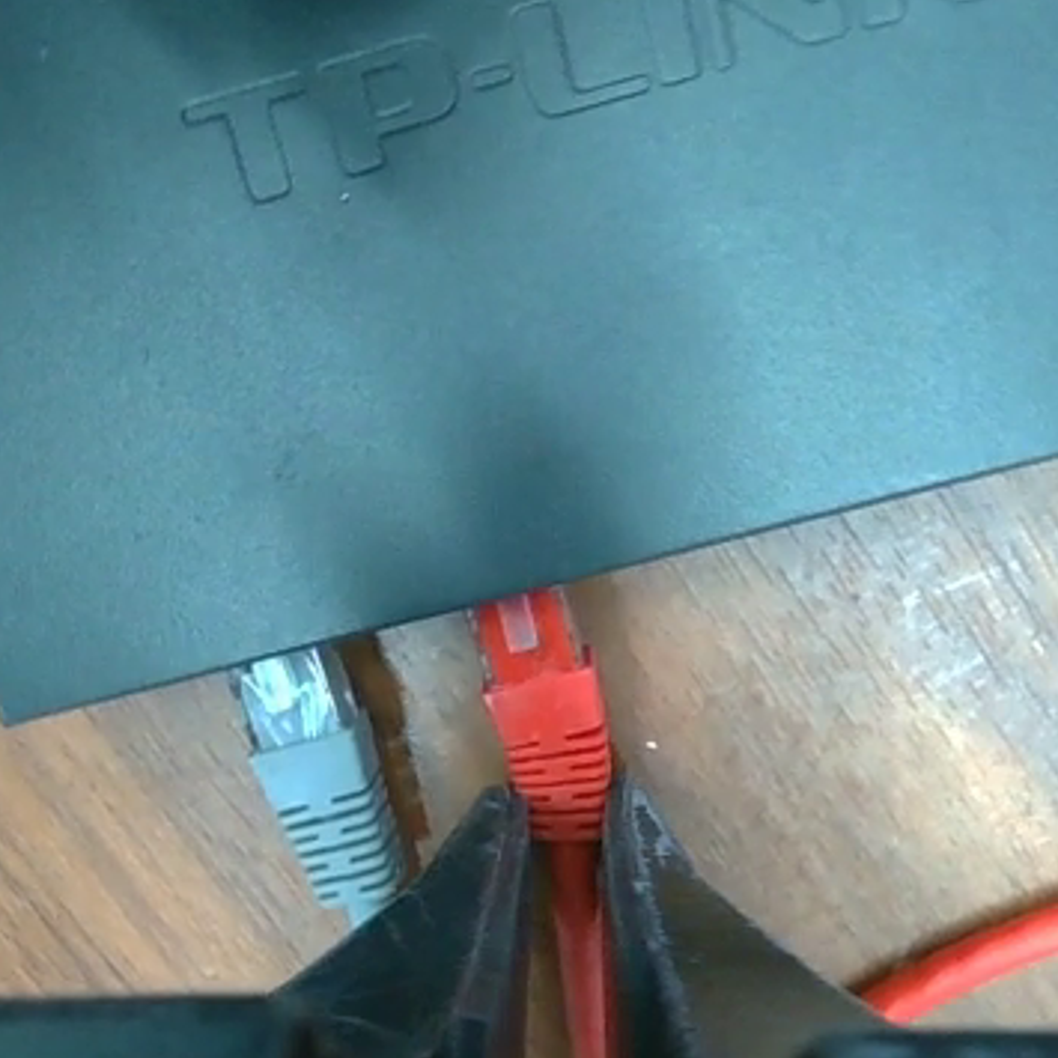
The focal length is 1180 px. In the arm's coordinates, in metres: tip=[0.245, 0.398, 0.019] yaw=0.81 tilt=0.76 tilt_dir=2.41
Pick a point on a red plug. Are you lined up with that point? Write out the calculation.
Red plug: pixel (546, 707)
Where the gripper would land if lowered straight down: (564, 805)
Error right in the image ≈ -0.002 m
Error up in the image ≈ 0.015 m
Image right, in the arm's axes = (cos(yaw), sin(yaw)) = (cos(0.81), sin(0.81)) = (0.689, 0.724)
Image up, in the arm's axes = (-sin(yaw), cos(yaw)) = (-0.724, 0.689)
Move = error right · image right + error up · image up = -0.002 · (0.689, 0.724) + 0.015 · (-0.724, 0.689) = (-0.012, 0.009) m
Goal = tip + move = (0.245, 0.398) + (-0.012, 0.009) = (0.233, 0.407) m
Length of the move = √((-0.012)² + 0.009²) = 0.015 m
Lined up (within 0.02 m)? 0.015 < 0.02, so yes
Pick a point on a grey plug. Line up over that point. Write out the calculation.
Grey plug: pixel (308, 752)
Where the gripper would land if lowered straight down: (564, 805)
Error right in the image ≈ -0.030 m
Error up in the image ≈ 0.009 m
Image right, in the arm's axes = (cos(yaw), sin(yaw)) = (cos(0.81), sin(0.81)) = (0.689, 0.724)
Image up, in the arm's axes = (-sin(yaw), cos(yaw)) = (-0.724, 0.689)
Move = error right · image right + error up · image up = -0.030 · (0.689, 0.724) + 0.009 · (-0.724, 0.689) = (-0.027, -0.016) m
Goal = tip + move = (0.245, 0.398) + (-0.027, -0.016) = (0.218, 0.382) m
Length of the move = √((-0.027)² + (-0.016)²) = 0.031 m
Lined up before the move (within 0.02 m)? 0.031 ≥ 0.02, so no
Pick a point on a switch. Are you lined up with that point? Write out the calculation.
Switch: pixel (582, 290)
Where the gripper would land if lowered straight down: (564, 805)
Error right in the image ≈ 0.002 m
Error up in the image ≈ 0.059 m
Image right, in the arm's axes = (cos(yaw), sin(yaw)) = (cos(0.81), sin(0.81)) = (0.689, 0.724)
Image up, in the arm's axes = (-sin(yaw), cos(yaw)) = (-0.724, 0.689)
Move = error right · image right + error up · image up = 0.002 · (0.689, 0.724) + 0.059 · (-0.724, 0.689) = (-0.041, 0.042) m
Goal = tip + move = (0.245, 0.398) + (-0.041, 0.042) = (0.204, 0.440) m
Length of the move = √((-0.041)² + 0.042²) = 0.059 m
Lined up (within 0.02 m)? 0.059 ≥ 0.02, so no
